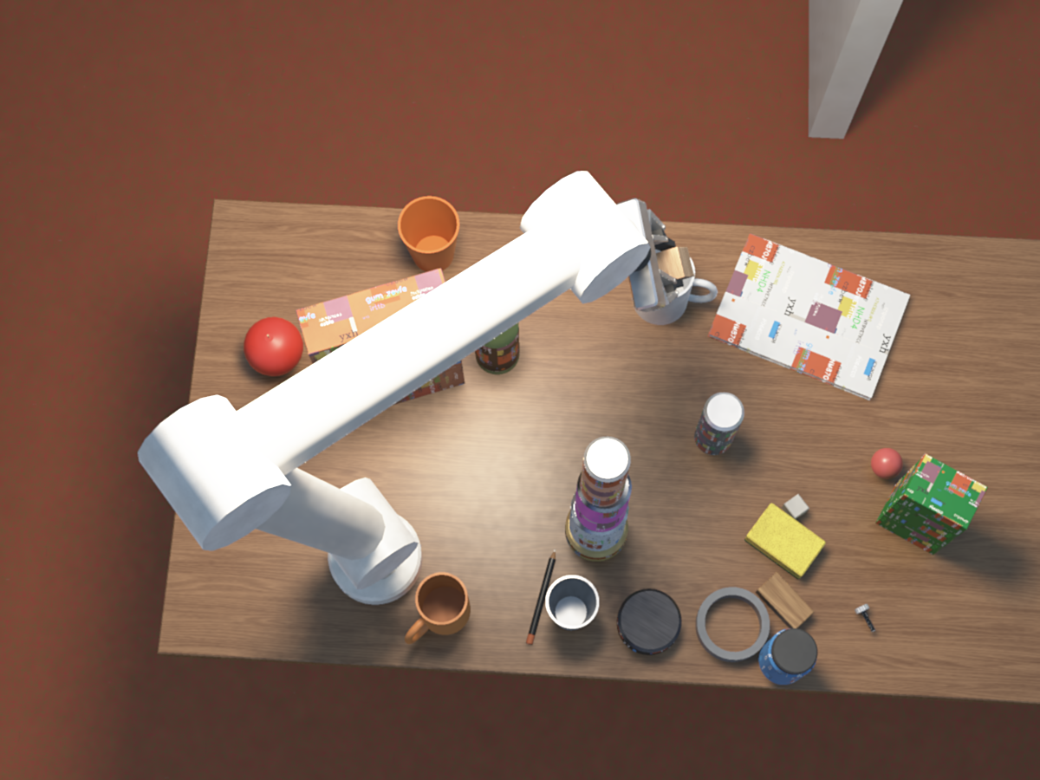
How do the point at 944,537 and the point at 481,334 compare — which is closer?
the point at 481,334

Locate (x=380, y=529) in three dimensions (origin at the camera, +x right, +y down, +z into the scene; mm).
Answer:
(-169, 169, 1886)

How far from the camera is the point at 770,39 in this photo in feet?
10.504

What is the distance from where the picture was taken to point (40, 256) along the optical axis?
3.076 meters

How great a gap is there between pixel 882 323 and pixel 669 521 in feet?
1.368

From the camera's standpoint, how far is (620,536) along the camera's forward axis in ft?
6.798

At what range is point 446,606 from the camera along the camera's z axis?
209.0 centimetres

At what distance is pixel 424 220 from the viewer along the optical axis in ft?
7.226

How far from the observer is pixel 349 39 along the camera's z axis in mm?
3210

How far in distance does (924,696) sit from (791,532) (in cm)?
27.5

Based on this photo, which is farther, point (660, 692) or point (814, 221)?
point (814, 221)

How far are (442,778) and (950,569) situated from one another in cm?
108.7

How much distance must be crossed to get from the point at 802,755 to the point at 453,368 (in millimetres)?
1134

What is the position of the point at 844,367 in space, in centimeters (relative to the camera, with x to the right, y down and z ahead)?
(45.5, -3.2, 217.4)

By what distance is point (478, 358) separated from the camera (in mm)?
2156

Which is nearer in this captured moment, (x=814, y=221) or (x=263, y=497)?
(x=263, y=497)

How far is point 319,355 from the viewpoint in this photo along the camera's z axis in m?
1.899
